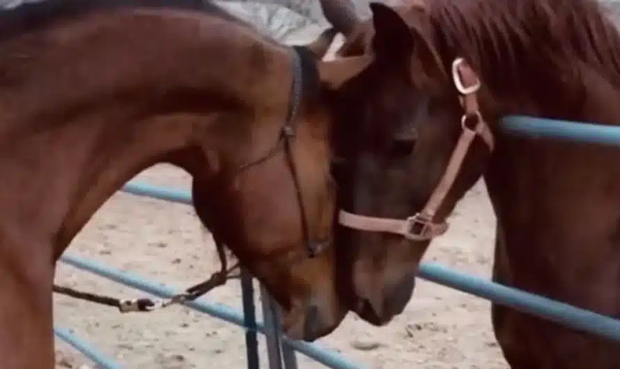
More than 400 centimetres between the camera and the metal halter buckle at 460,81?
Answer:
no
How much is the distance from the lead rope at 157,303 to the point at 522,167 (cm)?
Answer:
80.9 centimetres
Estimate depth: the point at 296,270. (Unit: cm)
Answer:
284.2 centimetres
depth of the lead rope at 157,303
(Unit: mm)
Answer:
3068 millimetres
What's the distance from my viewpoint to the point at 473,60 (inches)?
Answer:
112.8 inches
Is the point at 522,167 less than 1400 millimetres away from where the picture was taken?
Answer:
no
